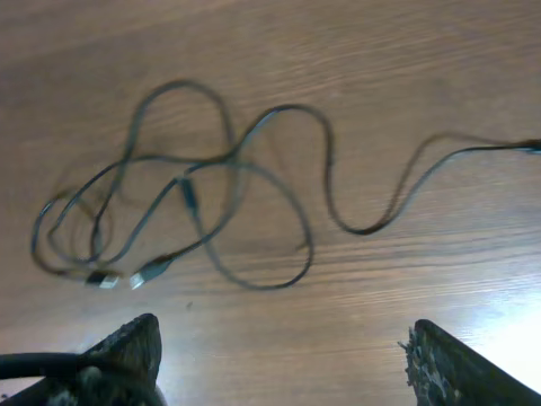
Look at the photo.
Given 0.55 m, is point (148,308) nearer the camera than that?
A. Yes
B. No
A
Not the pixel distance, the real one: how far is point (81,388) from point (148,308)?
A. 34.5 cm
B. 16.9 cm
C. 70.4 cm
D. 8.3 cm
A
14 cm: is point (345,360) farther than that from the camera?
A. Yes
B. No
A
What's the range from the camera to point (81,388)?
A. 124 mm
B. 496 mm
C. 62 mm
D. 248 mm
C
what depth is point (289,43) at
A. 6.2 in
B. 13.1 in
B
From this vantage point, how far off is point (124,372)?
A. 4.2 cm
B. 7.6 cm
B
